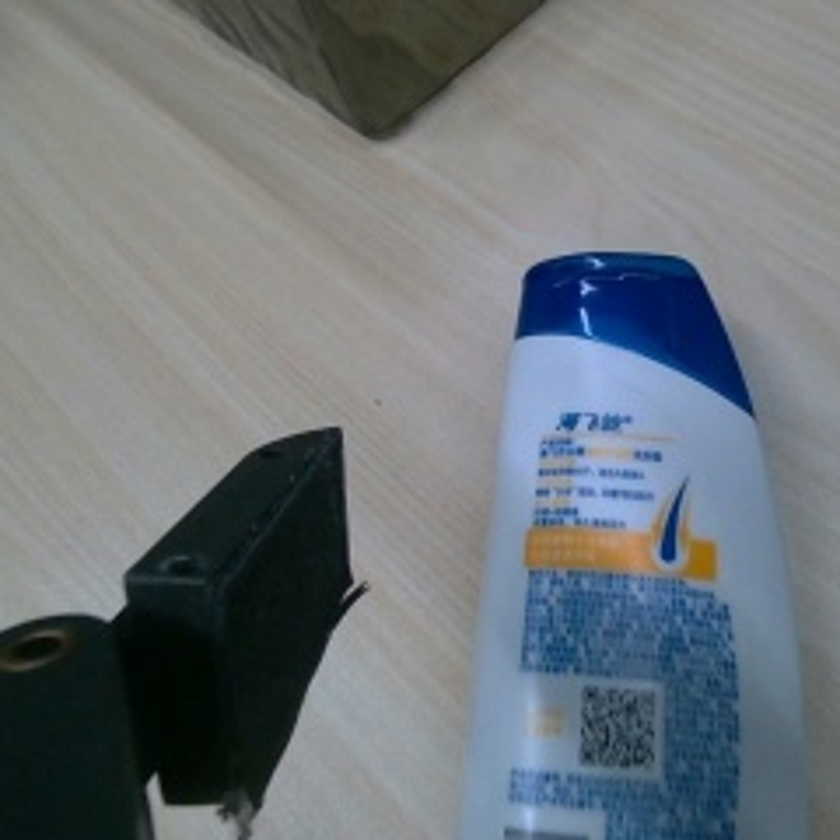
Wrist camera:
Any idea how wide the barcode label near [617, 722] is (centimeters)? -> approx. 1.2 cm
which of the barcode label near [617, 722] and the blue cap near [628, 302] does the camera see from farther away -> the blue cap
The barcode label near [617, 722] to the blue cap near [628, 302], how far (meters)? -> approx. 0.082 m
